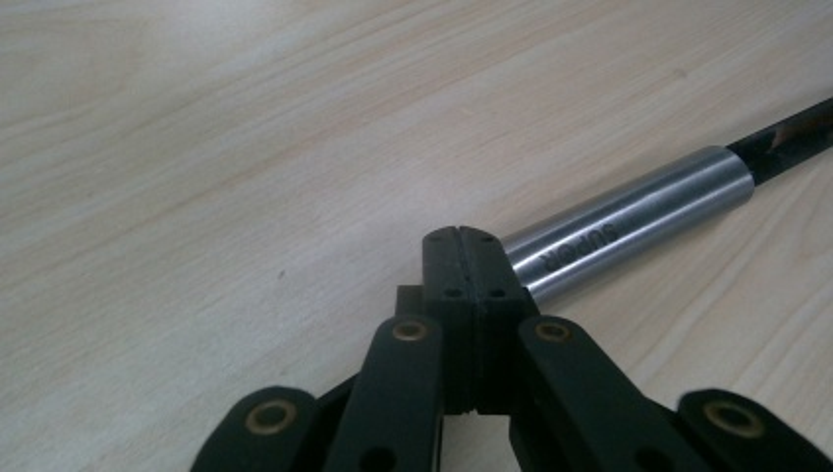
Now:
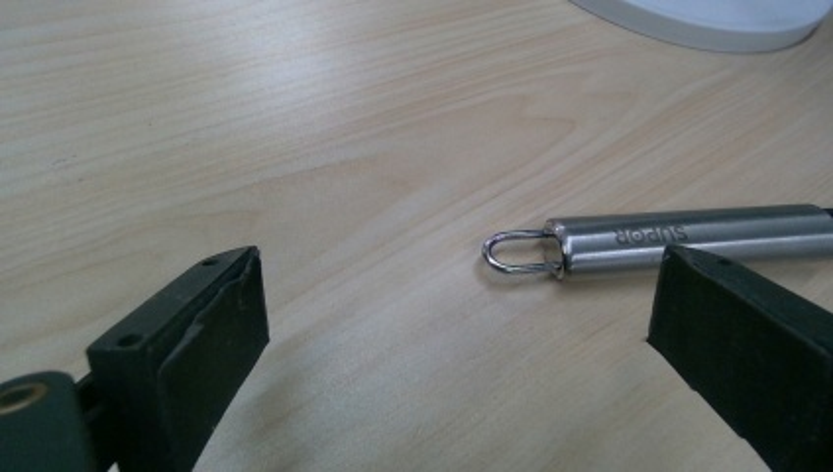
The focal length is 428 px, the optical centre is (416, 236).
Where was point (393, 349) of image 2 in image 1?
[293, 152]
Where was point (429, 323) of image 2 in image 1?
[329, 131]
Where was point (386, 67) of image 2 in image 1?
out of view
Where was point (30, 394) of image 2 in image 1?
on the gripper
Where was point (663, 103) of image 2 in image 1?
out of view
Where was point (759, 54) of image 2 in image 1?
out of view
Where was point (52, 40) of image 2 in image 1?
out of view
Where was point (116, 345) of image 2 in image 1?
on the gripper
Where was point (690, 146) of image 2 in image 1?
out of view
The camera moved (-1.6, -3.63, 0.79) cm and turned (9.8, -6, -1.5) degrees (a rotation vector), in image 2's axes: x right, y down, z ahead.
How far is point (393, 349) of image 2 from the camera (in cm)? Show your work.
Same point in image 1: (293, 152)
Lens distortion: small
Corrected for the turn = (293, 152) rotated by (-9.8, 6, 1.5) degrees = (343, 225)
Parallax in y = 225 − 349 = -124 px
Pixels from centre = 225 − 236 = -11 px
Depth = (focal length × move down − pixels from centre × move ahead) / parallax = (428 × (-3.63) − (-11) × 0.79) / (-124) = (-1553.64 − (-8.69)) / (-124) = -1544.95 / (-124) = 12.5 cm
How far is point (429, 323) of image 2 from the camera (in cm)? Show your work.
Same point in image 1: (329, 131)
Lens distortion: small
Corrected for the turn = (329, 131) rotated by (-9.8, 6, 1.5) degrees = (378, 206)
Parallax in y = 206 − 323 = -117 px
Pixels from centre = 206 − 236 = -30 px
Depth = (focal length × move down − pixels from centre × move ahead) / parallax = (428 × (-3.63) − (-30) × 0.79) / (-117) = (-1553.64 − (-23.7)) / (-117) = -1529.94 / (-117) = 13.1 cm
